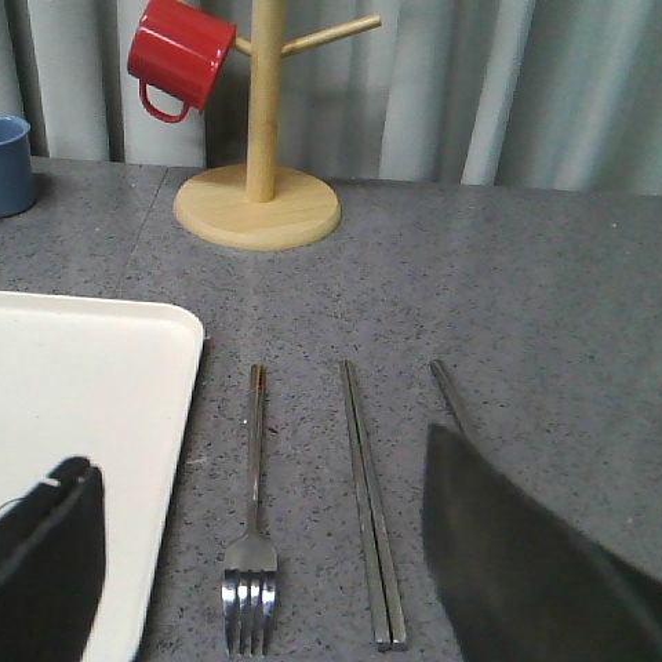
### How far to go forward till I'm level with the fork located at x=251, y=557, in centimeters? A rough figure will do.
Measured along the approach axis, the fingertips are short of the fork located at x=251, y=557 by 16 cm.

